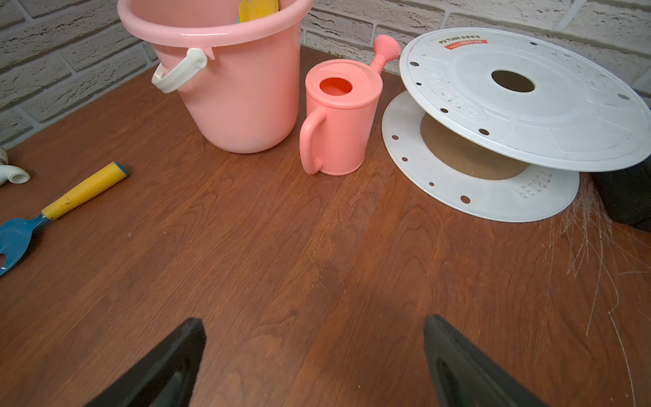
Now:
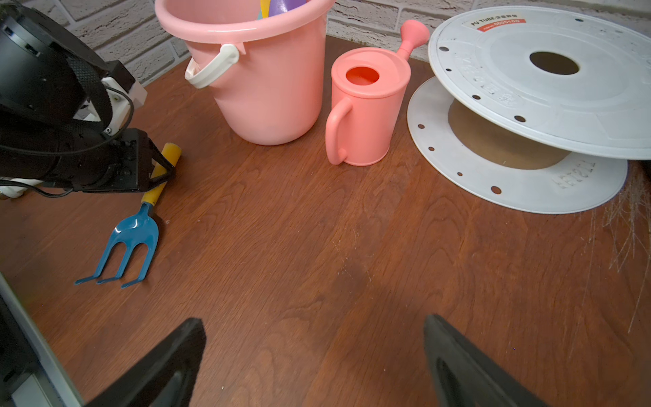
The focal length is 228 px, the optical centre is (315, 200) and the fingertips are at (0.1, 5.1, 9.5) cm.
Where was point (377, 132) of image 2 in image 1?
[352, 142]
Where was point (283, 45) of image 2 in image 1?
[256, 52]
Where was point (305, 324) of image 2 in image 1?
[277, 341]
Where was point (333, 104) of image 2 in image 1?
[307, 113]
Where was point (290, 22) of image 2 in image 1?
[262, 29]
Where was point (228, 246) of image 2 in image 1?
[196, 259]
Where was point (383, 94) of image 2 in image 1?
[357, 105]
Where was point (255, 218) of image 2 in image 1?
[227, 230]
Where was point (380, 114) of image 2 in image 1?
[354, 124]
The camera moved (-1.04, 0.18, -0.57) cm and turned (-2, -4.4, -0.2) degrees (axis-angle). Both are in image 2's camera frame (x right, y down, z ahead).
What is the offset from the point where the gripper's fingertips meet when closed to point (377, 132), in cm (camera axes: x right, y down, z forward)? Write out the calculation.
Match in image 1: (352, 142)
Lens distortion: small
Without the rotation = (352, 142) rotated by (2, 4.4, 0.2) degrees = (371, 133)
Shift in x = 371 - 377 = -6 px, too small to triangulate
Depth by eye: about 30.3 cm
Right of the camera: about 8.3 cm
Down from the camera: about -8.5 cm
Offset = (right, down, depth) - fingertips = (8.3, -8.5, 30.3) - (0.1, 5.1, 9.5) = (8.2, -13.6, 20.8) cm
Between the fingers? no
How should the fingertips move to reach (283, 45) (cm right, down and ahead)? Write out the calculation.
Match in image 1: (256, 52)
Lens distortion: small
Without the rotation = (256, 52) rotated by (2, 4.4, 0.2) degrees = (274, 43)
Shift in x = 274 - 283 = -9 px, too small to triangulate
Depth by eye: about 25.1 cm
Right of the camera: about -3.5 cm
Down from the camera: about -15.9 cm
Offset = (right, down, depth) - fingertips = (-3.5, -15.9, 25.1) - (0.1, 5.1, 9.5) = (-3.6, -21.0, 15.6) cm
Between the fingers? no
